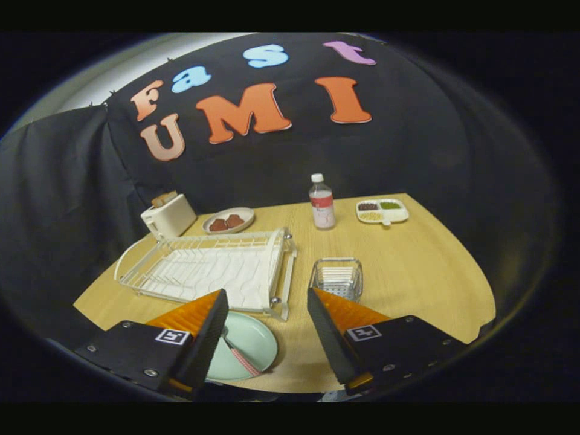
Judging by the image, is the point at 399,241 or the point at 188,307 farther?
the point at 399,241

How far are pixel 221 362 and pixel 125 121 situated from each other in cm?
109.5

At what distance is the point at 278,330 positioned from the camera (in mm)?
276

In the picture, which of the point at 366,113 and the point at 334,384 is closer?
the point at 334,384

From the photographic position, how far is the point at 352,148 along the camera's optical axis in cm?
63.4

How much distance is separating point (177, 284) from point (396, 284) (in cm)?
49.4

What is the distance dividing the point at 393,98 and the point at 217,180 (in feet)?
2.515

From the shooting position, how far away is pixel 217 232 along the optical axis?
59.4cm

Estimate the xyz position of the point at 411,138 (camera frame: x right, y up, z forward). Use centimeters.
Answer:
(46.5, 30.7, 57.2)

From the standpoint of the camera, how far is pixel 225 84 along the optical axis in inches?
21.69

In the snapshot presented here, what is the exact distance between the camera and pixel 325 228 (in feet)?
1.727

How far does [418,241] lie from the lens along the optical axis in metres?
0.399

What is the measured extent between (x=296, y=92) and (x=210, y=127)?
0.344 meters

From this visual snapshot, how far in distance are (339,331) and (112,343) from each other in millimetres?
113

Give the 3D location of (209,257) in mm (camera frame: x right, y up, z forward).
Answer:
(-214, -106, 489)

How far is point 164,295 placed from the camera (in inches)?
13.78

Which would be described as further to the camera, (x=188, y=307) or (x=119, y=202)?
(x=119, y=202)

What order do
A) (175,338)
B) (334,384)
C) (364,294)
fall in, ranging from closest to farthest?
1. (175,338)
2. (334,384)
3. (364,294)

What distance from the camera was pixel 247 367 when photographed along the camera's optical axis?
21.4cm

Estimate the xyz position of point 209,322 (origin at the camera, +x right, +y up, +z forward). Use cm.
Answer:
(-4.4, -5.9, 9.2)

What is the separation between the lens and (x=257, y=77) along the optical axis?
536 millimetres

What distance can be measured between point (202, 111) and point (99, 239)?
813mm

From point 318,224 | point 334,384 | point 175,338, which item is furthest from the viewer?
point 318,224
